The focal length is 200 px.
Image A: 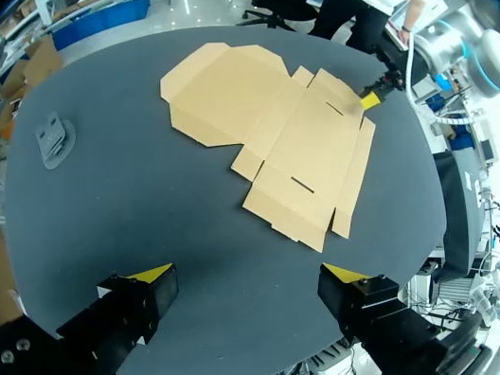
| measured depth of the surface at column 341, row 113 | 370 millimetres |
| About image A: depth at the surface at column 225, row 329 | 227 millimetres |
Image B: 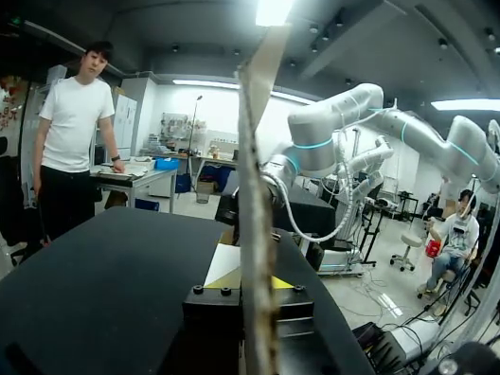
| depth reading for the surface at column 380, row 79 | 3286 millimetres |
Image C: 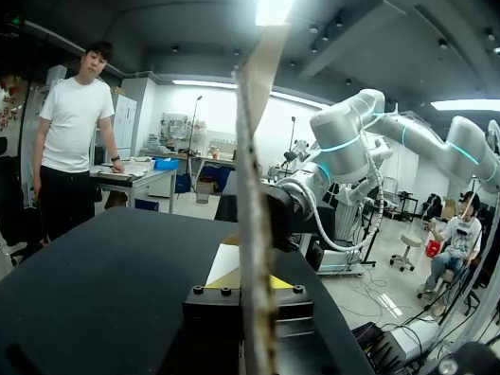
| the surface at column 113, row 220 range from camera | 541 millimetres |
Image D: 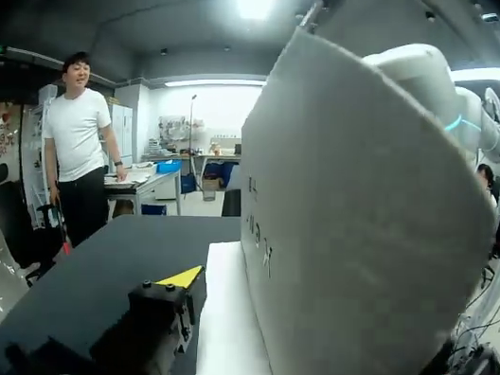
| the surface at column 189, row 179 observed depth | 4031 millimetres |
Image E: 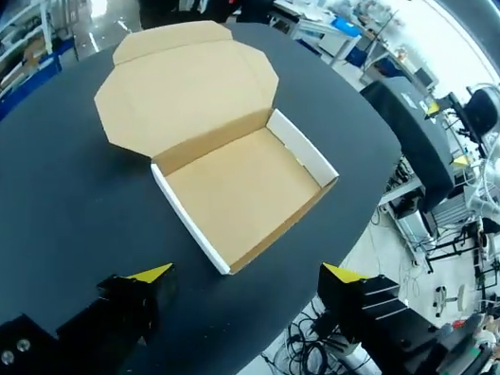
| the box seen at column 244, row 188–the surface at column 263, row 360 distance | 900 millimetres |
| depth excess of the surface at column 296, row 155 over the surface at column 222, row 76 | 60 millimetres |
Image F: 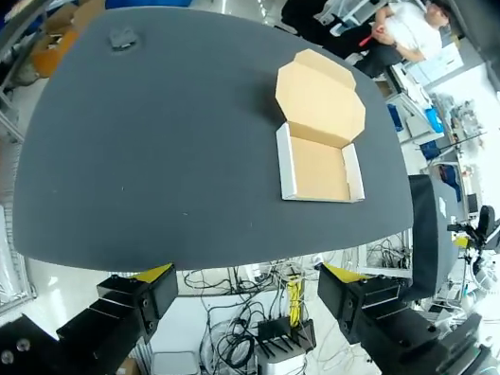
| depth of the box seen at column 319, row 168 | 424 millimetres |
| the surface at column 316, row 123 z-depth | 393 millimetres |
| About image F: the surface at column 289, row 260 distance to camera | 1150 millimetres |
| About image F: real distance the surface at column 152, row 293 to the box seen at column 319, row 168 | 414 millimetres |
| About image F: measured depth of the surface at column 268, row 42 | 482 millimetres |
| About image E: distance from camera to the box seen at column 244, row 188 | 264 millimetres |
